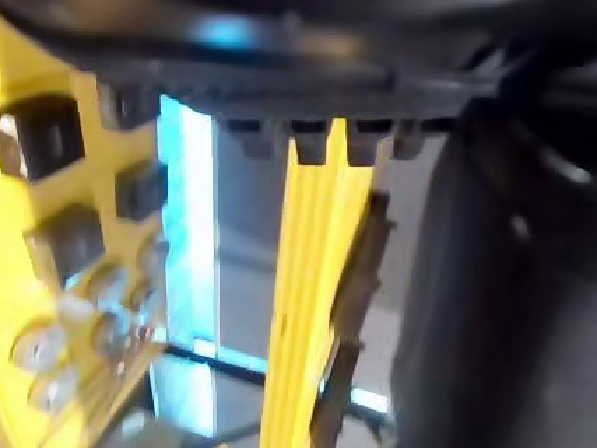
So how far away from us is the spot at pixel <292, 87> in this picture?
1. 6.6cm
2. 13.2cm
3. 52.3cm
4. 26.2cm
1.

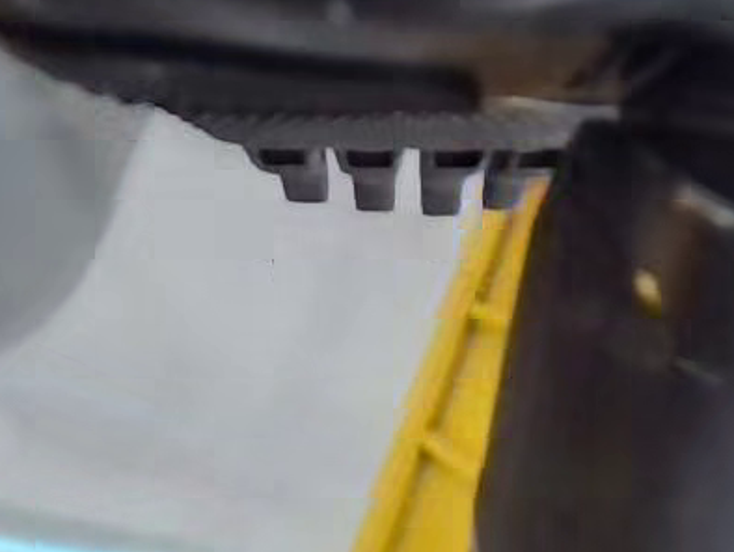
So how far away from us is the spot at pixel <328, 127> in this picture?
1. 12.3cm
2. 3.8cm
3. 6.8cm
3.

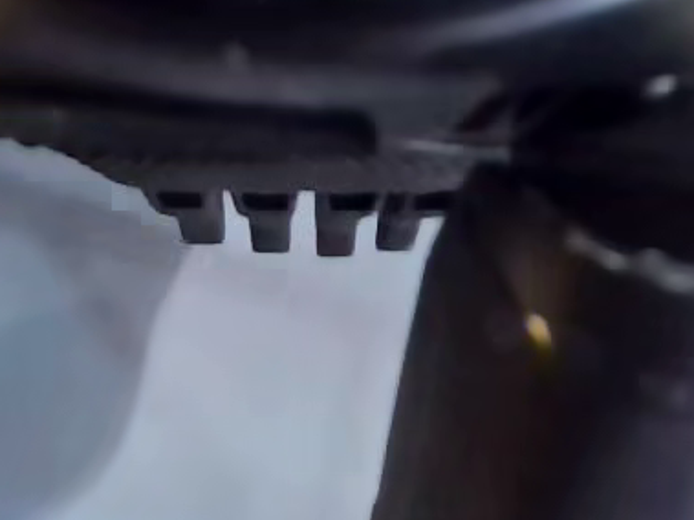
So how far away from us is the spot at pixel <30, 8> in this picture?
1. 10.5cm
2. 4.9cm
2.

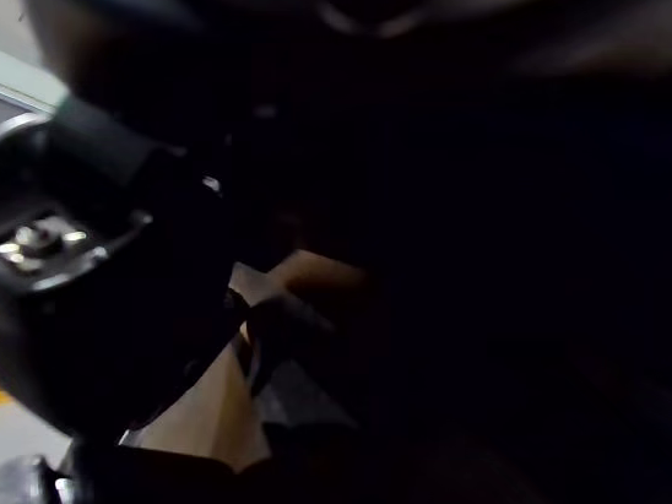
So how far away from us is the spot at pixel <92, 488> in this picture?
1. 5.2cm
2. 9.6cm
1.

